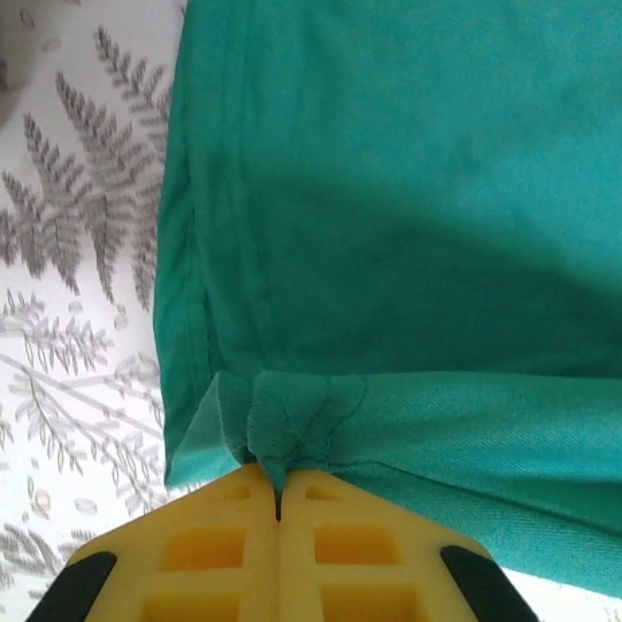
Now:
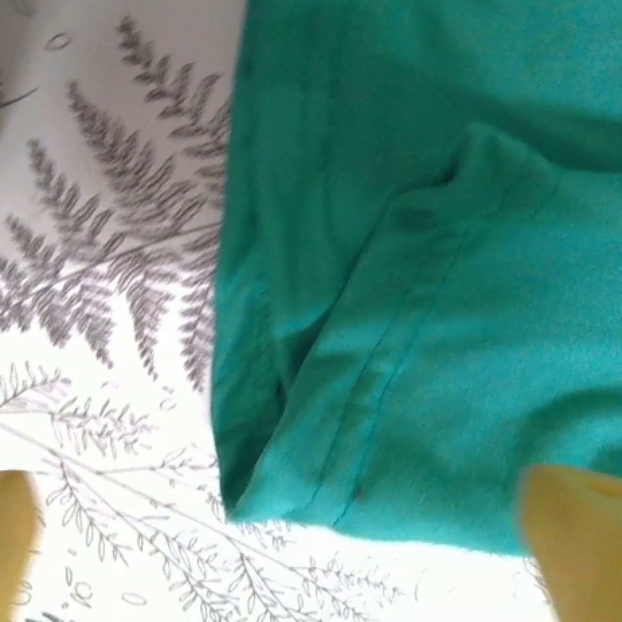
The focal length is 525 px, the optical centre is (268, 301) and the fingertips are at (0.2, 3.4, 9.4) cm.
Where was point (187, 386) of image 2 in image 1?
[137, 306]
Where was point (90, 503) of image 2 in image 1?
[53, 415]
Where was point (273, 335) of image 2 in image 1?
[201, 256]
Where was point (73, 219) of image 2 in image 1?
[53, 174]
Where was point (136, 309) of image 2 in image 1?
[98, 243]
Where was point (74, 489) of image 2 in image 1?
[40, 404]
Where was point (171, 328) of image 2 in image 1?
[125, 257]
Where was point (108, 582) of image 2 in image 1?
[64, 491]
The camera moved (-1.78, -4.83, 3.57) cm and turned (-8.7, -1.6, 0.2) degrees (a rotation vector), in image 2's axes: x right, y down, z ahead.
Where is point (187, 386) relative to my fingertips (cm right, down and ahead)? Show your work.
Match in image 1: (137, 306)
Lens distortion: small
Without the rotation = (137, 306) rotated by (8.7, 1.6, -0.2) degrees = (151, 226)
Shift in y = 226 - 386 = -160 px
Pixels from centre = 226 - 301 = -75 px
Depth = (focal length × move down - pixels from centre × move ahead) / shift = (525 × (-4.83) - (-75) × 3.57) / (-160) = (-2535.75 - (-267.75)) / (-160) = -2268 / (-160) = 14.2 cm
Right of the camera = (x - centre x) × depth / focal length = (187 - 268) × 14.2 / 525 = -2.2 cm
Down from the camera = (y - centre y) × depth / focal length = (386 - 301) × 14.2 / 525 = 2.3 cm
From the fingertips = (right, down, depth) - fingertips = (-2.2, 2.3, 14.2) - (0.2, 3.4, 9.4) = (-2.4, -1.1, 4.8) cm
Is that point where the fingertips would close? no
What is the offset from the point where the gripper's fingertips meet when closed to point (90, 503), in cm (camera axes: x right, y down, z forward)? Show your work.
Match in image 1: (53, 415)
Lens distortion: small
Without the rotation = (53, 415) rotated by (8.7, 1.6, -0.2) degrees = (74, 333)
Shift in y = 333 - 503 = -170 px
Pixels from centre = 333 - 301 = 32 px
Depth = (focal length × move down - pixels from centre × move ahead) / shift = (525 × (-4.83) - 32 × 3.57) / (-170) = (-2535.75 - 114.24) / (-170) = -2649.99 / (-170) = 15.6 cm
Right of the camera = (x - centre x) × depth / focal length = (90 - 268) × 15.6 / 525 = -5.3 cm
Down from the camera = (y - centre y) × depth / focal length = (503 - 301) × 15.6 / 525 = 6.0 cm
From the fingertips = (right, down, depth) - fingertips = (-5.3, 6.0, 15.6) - (0.2, 3.4, 9.4) = (-5.5, 2.6, 6.2) cm
Is that point where the fingertips would close? no
